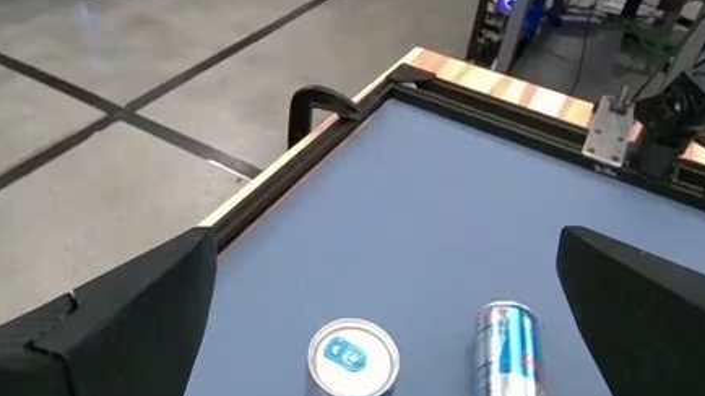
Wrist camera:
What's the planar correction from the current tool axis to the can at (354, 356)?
0.1 inches to the left, 5.9 inches down
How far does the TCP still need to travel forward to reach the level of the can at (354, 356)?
5.7 inches
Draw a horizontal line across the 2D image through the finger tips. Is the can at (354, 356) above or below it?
below
